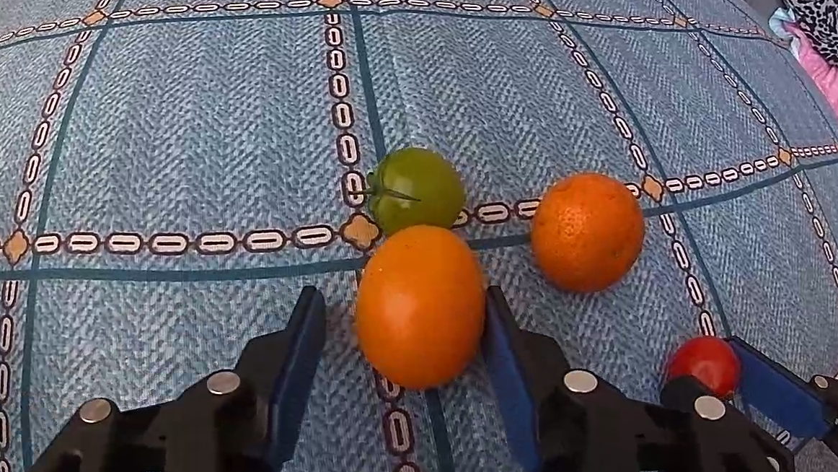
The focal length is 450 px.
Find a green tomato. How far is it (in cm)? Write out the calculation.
Pixel: (418, 188)
Endpoints: (367, 195), (461, 183)
Apparent size = sqrt((461 - 367)**2 + (195 - 183)**2) = 95 px
Actual size ~ 2.9 cm
Depth = focal length * actual size / apparent size = 450 * 2.9 / 95 = 13.7 cm
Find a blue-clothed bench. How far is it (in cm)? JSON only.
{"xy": [151, 119], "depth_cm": 15.2}
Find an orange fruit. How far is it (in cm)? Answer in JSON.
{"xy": [420, 305], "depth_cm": 10.0}
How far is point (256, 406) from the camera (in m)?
0.07
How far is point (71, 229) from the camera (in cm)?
12.1
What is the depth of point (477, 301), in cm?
10.7
